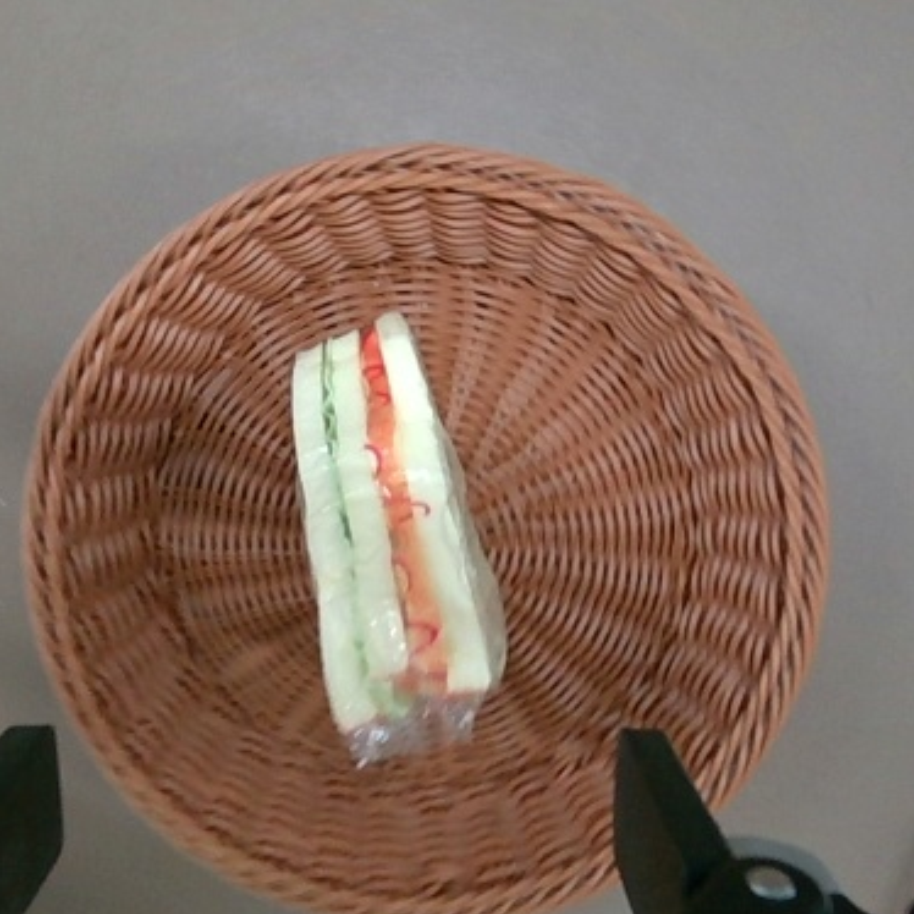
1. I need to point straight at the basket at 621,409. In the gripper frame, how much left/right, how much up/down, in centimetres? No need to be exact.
right: 10 cm; up: 3 cm
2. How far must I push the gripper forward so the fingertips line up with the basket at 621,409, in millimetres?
approximately 220 mm
